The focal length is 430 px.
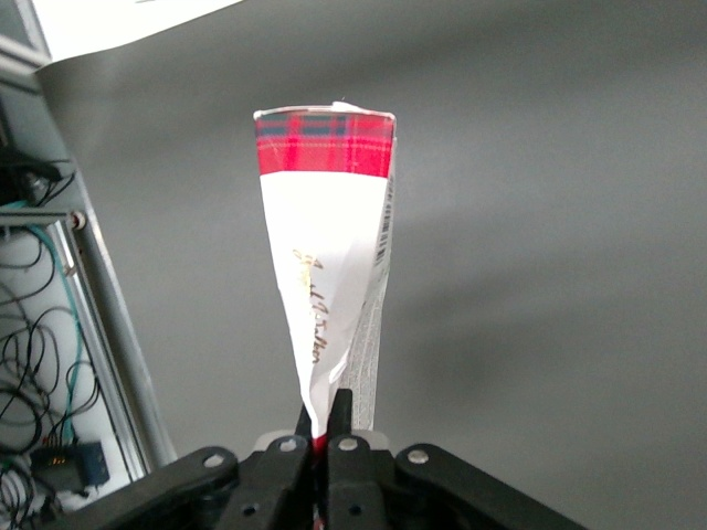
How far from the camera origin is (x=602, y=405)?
492mm

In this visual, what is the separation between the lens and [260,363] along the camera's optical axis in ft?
1.768

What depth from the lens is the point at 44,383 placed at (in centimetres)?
141.6

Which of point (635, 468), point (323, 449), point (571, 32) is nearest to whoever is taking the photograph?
point (323, 449)

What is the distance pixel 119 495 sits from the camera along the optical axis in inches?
3.78

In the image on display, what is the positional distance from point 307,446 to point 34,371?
1699 millimetres

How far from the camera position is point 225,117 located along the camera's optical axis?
0.506 meters

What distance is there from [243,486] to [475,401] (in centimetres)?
46.2

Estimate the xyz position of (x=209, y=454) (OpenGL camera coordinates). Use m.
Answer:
(-0.038, -0.047, -0.109)

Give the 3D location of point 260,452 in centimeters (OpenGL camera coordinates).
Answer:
(-2.7, -5.1, -12.1)

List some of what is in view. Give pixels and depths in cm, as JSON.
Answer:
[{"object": "grey table", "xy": [552, 221], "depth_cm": 47.5}, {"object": "red cookie box", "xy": [326, 254], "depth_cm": 12.7}]

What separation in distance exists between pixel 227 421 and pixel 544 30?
591 millimetres

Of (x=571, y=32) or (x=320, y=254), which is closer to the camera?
(x=320, y=254)

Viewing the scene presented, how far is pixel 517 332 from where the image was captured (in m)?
0.494

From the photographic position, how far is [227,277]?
0.530 metres

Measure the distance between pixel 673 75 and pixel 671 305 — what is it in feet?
0.797

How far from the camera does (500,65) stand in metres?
0.462

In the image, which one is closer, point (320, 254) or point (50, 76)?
point (320, 254)
